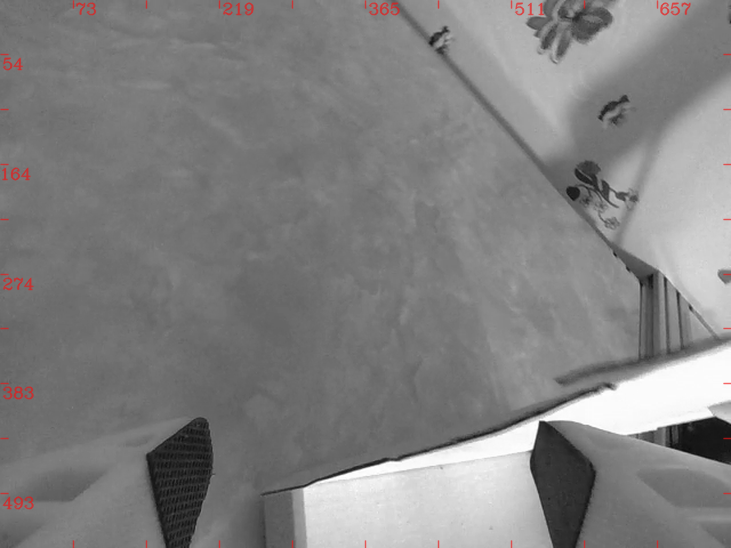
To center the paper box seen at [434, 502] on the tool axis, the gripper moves 1.4 inches right and 6.3 inches down.
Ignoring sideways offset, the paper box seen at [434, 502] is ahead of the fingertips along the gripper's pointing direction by 3.4 inches.
